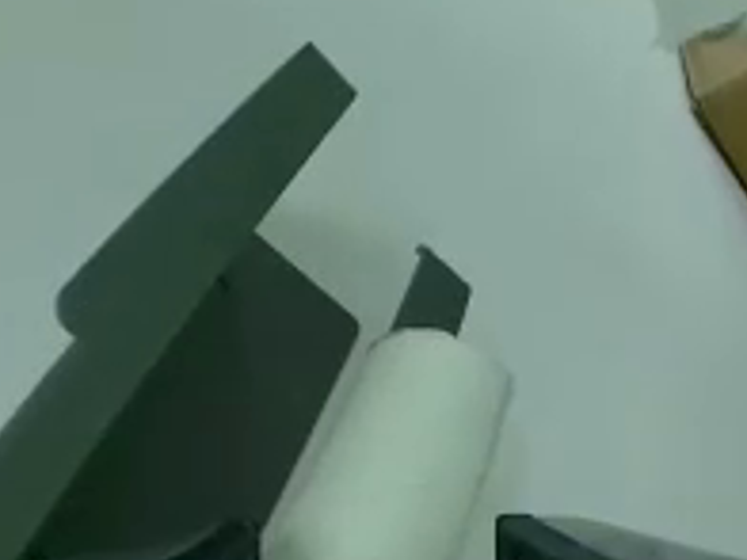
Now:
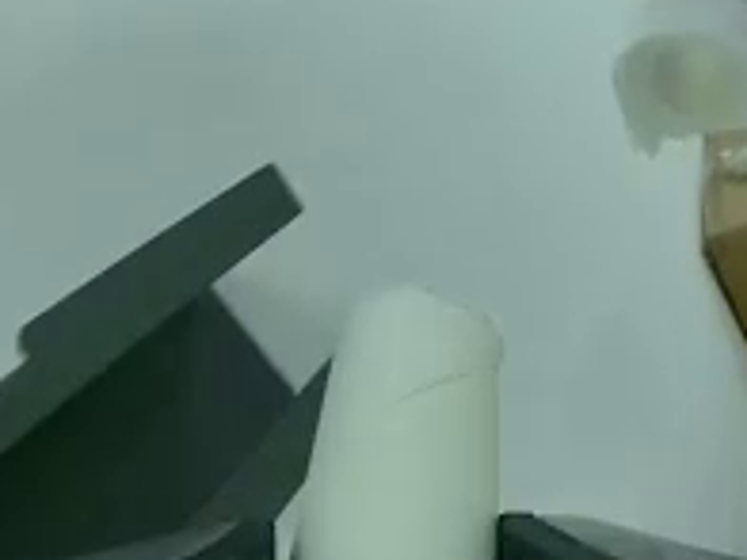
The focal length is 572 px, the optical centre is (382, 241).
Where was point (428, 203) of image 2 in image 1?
[438, 96]
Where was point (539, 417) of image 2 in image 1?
[591, 300]
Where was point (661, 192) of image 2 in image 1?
[643, 59]
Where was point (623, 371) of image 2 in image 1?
[652, 241]
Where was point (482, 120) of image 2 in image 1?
[467, 3]
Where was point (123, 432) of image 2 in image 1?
[186, 407]
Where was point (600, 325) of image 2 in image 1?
[622, 199]
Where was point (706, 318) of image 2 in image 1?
[710, 179]
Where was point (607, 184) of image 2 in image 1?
[596, 57]
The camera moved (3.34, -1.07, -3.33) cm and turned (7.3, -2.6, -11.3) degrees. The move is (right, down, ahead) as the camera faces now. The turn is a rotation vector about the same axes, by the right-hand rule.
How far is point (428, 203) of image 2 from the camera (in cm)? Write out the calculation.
Same point in image 1: (438, 96)
Lens distortion: small
Without the rotation = (438, 96) rotated by (-7.3, 2.6, 11.3) degrees = (483, 186)
Disparity in x = 483 − 428 = 55 px
Pixels from centre = 483 − 382 = 101 px
Depth = (focal length × move right − pixels from centre × move ahead) ÷ disparity = (572 × 3.34 − 101 × (-3.33)) ÷ 55 = (1910.48 − (-336.33)) ÷ 55 = 2246.81 ÷ 55 = 40.9 cm
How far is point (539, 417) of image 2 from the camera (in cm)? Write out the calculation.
Same point in image 1: (591, 300)
Lens distortion: small
Without the rotation = (591, 300) rotated by (-7.3, 2.6, 11.3) degrees = (603, 421)
Disparity in x = 603 − 539 = 64 px
Pixels from centre = 603 − 382 = 221 px
Depth = (focal length × move right − pixels from centre × move ahead) ÷ disparity = (572 × 3.34 − 221 × (-3.33)) ÷ 64 = (1910.48 − (-735.93)) ÷ 64 = 2646.41 ÷ 64 = 41.4 cm
